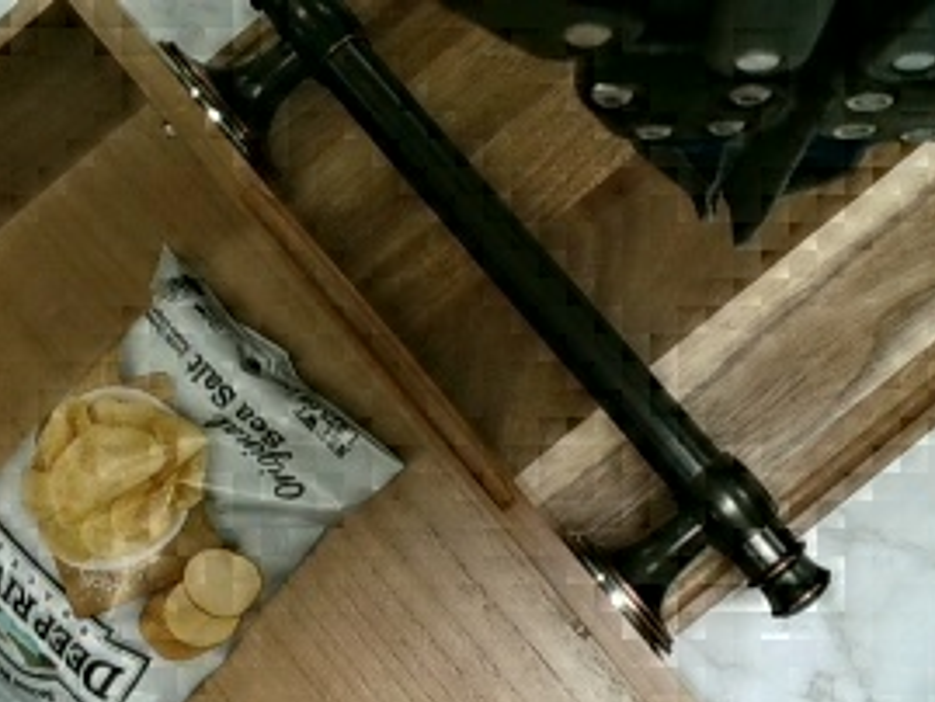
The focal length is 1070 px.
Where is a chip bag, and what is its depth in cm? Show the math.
Location: (161, 502)
Endpoints: (19, 453), (237, 632)
Size in the image = sqrt((237 - 19)^2 + (632 - 453)^2) = 282 px
Real size ≈ 10.5 cm
Depth = focal length * real size / size in the image = 1070 * 10.5 / 282 = 39.8 cm
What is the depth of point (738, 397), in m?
0.435
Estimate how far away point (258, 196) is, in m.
0.354
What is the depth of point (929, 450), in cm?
43.9
